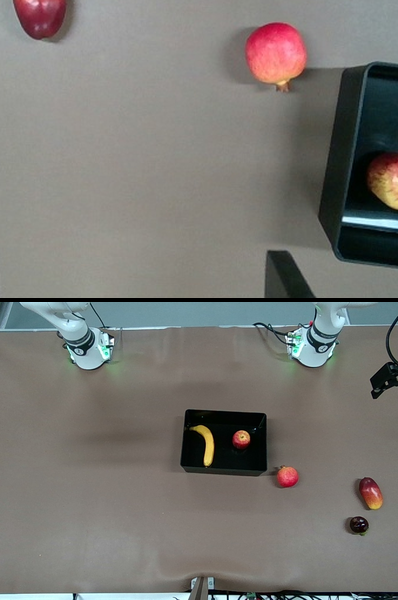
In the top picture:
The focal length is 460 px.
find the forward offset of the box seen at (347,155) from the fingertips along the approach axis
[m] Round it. 0.38
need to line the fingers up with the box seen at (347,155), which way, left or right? right
